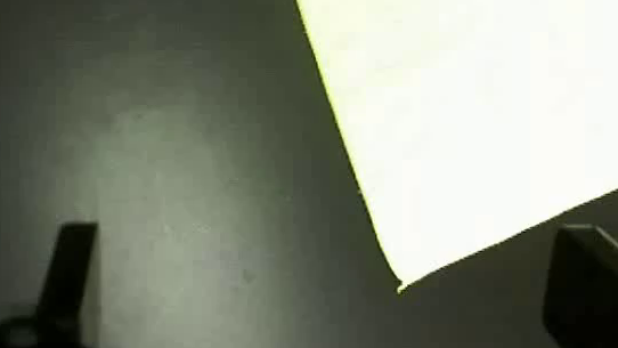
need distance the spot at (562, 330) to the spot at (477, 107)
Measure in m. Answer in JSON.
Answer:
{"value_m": 0.433}
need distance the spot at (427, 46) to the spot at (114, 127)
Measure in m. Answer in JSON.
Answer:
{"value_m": 0.205}
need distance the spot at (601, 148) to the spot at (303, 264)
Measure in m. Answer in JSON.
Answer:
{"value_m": 0.232}
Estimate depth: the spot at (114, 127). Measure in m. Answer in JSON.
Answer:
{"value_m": 0.496}
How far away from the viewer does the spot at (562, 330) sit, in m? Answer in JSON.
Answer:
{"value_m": 0.167}
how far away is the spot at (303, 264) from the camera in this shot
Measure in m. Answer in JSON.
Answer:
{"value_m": 0.609}
